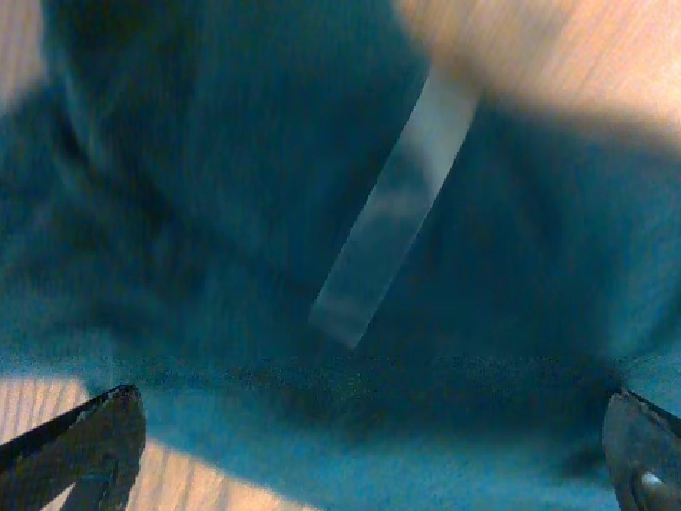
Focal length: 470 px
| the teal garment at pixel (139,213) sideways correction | Left: 7.0 centimeters |
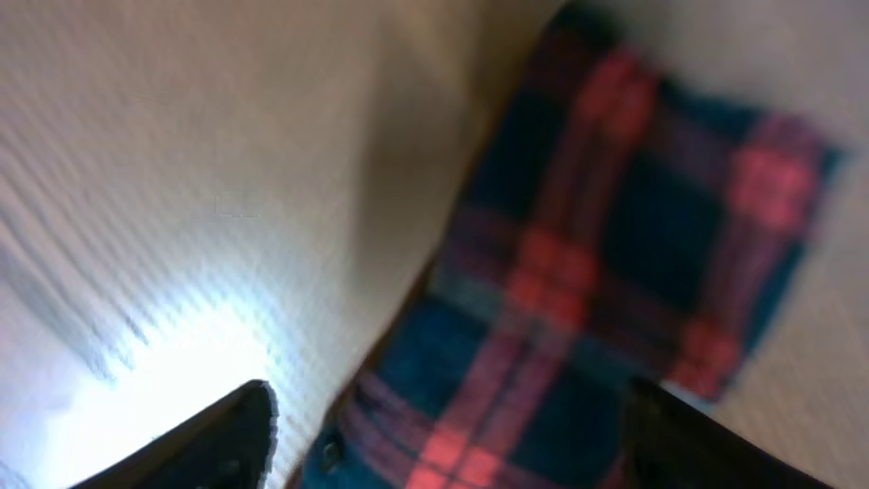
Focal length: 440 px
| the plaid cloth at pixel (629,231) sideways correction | Right: 8.1 centimeters |
